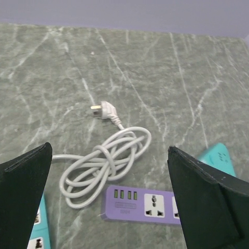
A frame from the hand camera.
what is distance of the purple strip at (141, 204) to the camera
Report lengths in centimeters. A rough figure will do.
~31 cm
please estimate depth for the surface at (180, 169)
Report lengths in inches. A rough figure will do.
~5 in
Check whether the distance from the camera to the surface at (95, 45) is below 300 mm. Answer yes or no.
no
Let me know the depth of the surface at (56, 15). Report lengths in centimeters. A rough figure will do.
~47 cm
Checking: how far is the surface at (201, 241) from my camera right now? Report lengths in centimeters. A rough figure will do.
~9 cm
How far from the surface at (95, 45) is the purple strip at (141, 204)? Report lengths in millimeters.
~379 mm
